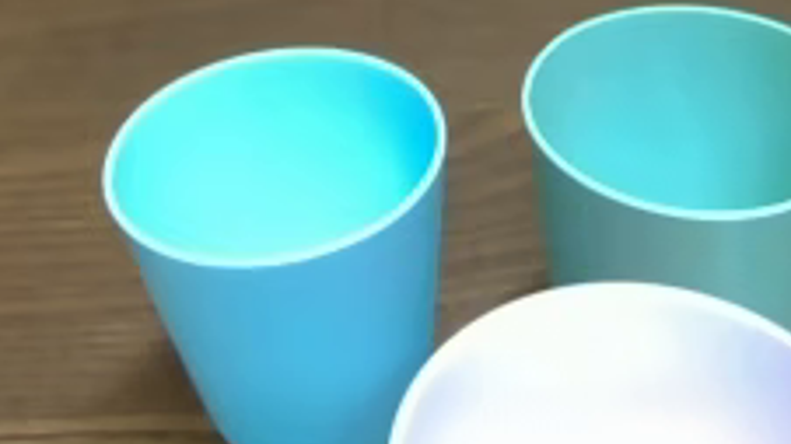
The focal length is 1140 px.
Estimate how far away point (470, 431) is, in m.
0.203
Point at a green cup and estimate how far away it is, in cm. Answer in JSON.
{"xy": [701, 120], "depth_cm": 29.4}
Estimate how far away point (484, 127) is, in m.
0.387
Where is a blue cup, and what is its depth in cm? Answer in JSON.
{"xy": [274, 159], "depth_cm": 29.0}
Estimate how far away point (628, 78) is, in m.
0.289
